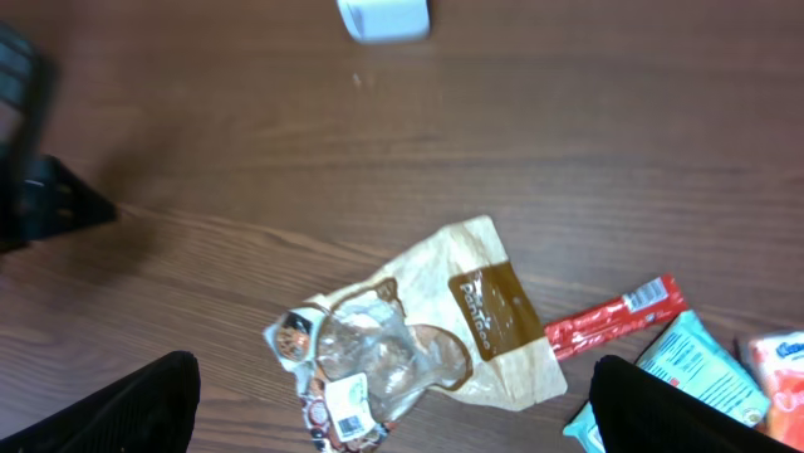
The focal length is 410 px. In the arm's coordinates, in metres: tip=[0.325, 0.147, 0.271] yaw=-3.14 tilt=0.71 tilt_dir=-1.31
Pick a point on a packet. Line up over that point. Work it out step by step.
Packet: at (434, 326)
Spot straight below the gripper: (464, 343)
Gap right in the image ≈ -0.025 m
Gap up in the image ≈ 0.013 m
Image right, in the arm's axes = (cos(yaw), sin(yaw)) = (cos(-3.14), sin(-3.14)) = (-1.000, -0.002)
Image up, in the arm's axes = (-sin(yaw), cos(yaw)) = (0.002, -1.000)
Move = gap right × image right + gap up × image up = -0.025 × (-1.000, -0.002) + 0.013 × (0.002, -1.000) = (0.025, -0.013) m
Target = tip + move = (0.325, 0.147) + (0.025, -0.013) = (0.350, 0.134) m
Distance to move = √(0.025² + (-0.013)²) = 0.028 m
Lined up already (within 0.02 m)? 0.028 ≥ 0.02, so no
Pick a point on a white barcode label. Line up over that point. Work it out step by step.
White barcode label: at (651, 293)
Spot straight below the gripper: (464, 343)
Gap right in the image ≈ 0.147 m
Gap up in the image ≈ 0.039 m
Image right, in the arm's axes = (cos(yaw), sin(yaw)) = (cos(-3.14), sin(-3.14)) = (-1.000, -0.002)
Image up, in the arm's axes = (-sin(yaw), cos(yaw)) = (0.002, -1.000)
Move = gap right × image right + gap up × image up = 0.147 × (-1.000, -0.002) + 0.039 × (0.002, -1.000) = (-0.147, -0.039) m
Target = tip + move = (0.325, 0.147) + (-0.147, -0.039) = (0.178, 0.108) m
Distance to move = √((-0.147)² + (-0.039)²) = 0.152 m
Lined up already (within 0.02 m)? 0.152 ≥ 0.02, so no
